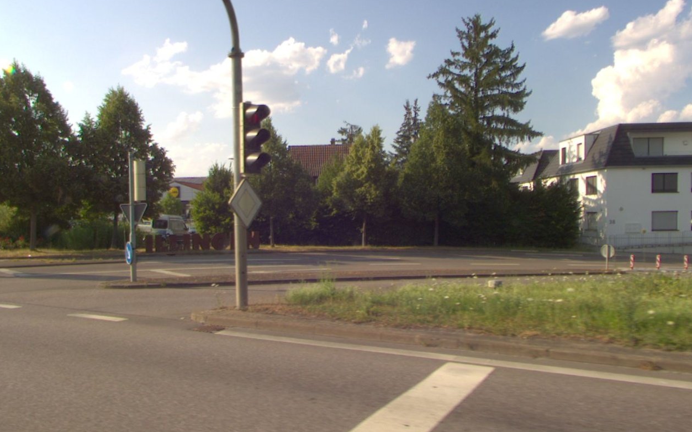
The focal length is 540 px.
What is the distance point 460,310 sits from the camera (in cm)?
750

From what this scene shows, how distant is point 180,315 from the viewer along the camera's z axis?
932 cm

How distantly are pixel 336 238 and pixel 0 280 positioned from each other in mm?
27693

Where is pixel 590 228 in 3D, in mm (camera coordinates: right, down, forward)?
(20752, 1006, 48361)

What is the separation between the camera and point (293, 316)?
819 centimetres

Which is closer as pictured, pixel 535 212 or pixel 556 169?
pixel 535 212

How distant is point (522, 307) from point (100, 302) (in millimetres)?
8189

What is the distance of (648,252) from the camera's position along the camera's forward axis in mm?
43575

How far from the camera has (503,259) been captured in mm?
33948

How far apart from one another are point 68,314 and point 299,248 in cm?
2715

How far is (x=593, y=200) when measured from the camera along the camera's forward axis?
155ft

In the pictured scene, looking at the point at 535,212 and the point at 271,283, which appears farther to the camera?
the point at 535,212

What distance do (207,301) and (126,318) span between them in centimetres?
268

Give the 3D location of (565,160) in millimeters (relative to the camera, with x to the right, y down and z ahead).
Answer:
(20954, -5079, 54238)

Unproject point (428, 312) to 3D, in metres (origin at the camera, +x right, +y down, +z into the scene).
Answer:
(1.15, 1.30, 7.74)

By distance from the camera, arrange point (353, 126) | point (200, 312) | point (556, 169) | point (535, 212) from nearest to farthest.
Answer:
point (200, 312), point (535, 212), point (556, 169), point (353, 126)

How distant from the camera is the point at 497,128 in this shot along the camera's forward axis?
45.7m

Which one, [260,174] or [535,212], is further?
[535,212]

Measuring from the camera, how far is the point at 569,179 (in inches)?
2047

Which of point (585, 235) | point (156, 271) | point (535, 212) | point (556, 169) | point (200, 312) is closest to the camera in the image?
point (200, 312)

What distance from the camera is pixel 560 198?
1672 inches

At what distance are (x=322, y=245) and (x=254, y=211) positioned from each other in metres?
31.6

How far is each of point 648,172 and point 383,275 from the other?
33.6 meters
